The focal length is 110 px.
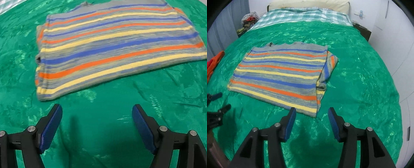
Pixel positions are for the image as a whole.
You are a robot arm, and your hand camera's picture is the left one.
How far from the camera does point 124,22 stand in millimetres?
216

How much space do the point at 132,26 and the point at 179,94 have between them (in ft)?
0.519

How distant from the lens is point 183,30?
0.194 metres

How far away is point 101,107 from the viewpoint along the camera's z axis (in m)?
0.140

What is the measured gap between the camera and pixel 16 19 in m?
0.352

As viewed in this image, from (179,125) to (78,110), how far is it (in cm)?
13.5

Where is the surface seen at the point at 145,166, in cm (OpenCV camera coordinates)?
(5.0, 9.6, 10.0)

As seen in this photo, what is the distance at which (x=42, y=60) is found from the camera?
0.184m

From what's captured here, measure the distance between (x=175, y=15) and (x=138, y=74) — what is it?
0.784 ft

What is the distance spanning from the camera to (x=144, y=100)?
138 mm

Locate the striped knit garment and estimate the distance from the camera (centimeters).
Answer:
[116, 42], 18.8 centimeters

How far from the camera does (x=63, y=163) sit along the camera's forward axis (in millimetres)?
107

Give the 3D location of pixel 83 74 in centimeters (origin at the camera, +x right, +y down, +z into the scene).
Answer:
(-2.9, -1.5, 16.3)

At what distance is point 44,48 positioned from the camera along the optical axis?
19.9 cm

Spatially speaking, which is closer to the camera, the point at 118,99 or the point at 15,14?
the point at 118,99

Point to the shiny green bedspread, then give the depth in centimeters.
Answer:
(6, 82), 17.2 centimeters

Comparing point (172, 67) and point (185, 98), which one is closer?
point (185, 98)

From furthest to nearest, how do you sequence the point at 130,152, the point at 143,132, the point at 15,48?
the point at 15,48 > the point at 130,152 > the point at 143,132

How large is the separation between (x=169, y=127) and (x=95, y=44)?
172 mm
